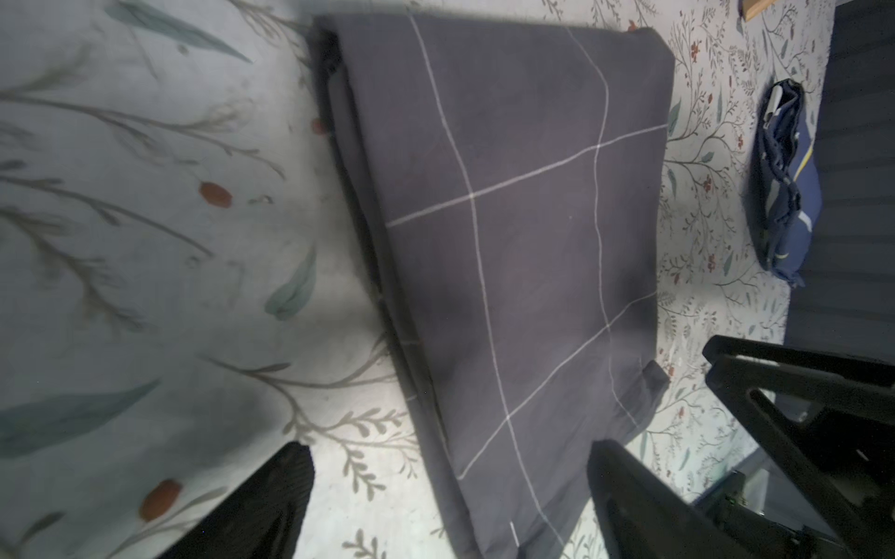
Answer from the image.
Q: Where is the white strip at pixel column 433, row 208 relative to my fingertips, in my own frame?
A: 4 mm to the left, 61 mm up and 40 mm forward in the hand's frame.
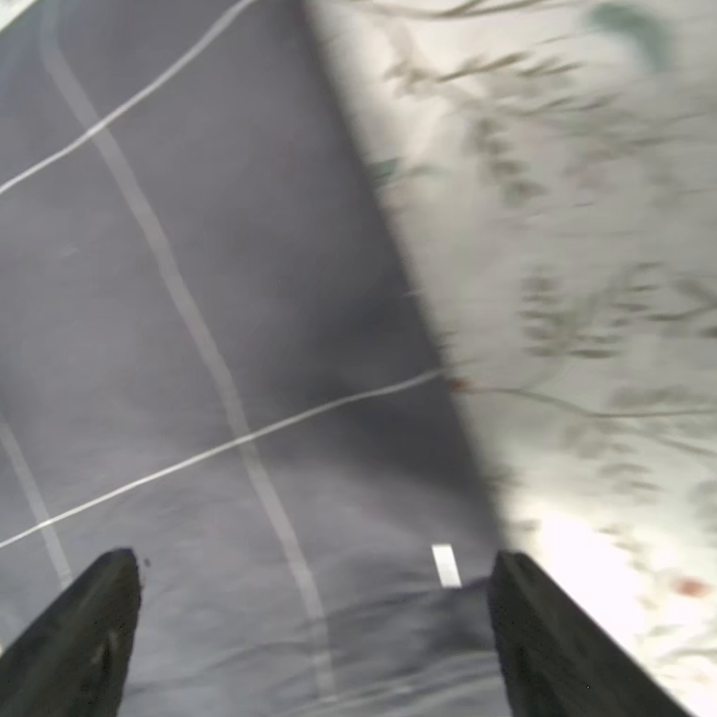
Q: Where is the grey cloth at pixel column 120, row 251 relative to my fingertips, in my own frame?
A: 60 mm to the left, 39 mm up and 69 mm forward in the hand's frame.
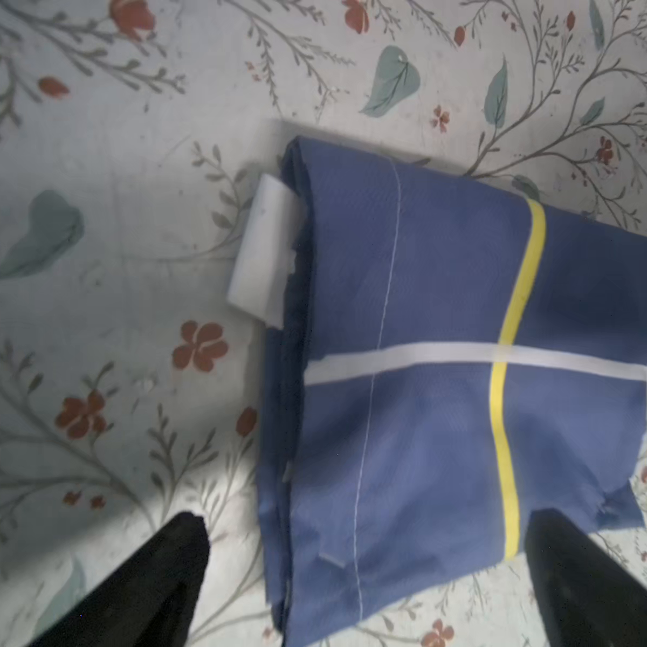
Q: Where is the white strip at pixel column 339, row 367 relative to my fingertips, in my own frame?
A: 7 mm to the left, 21 mm up and 39 mm forward in the hand's frame.
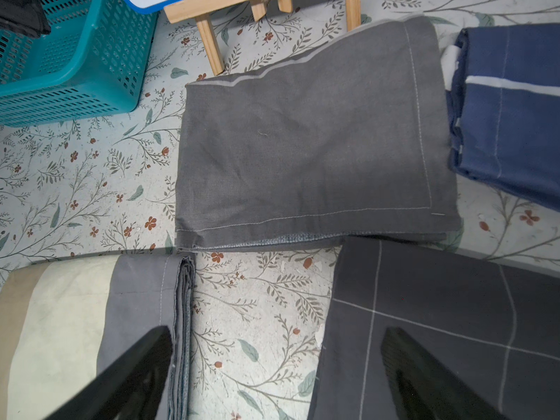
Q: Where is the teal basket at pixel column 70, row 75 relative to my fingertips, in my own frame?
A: 233 mm to the left, 93 mm up and 227 mm forward in the hand's frame.
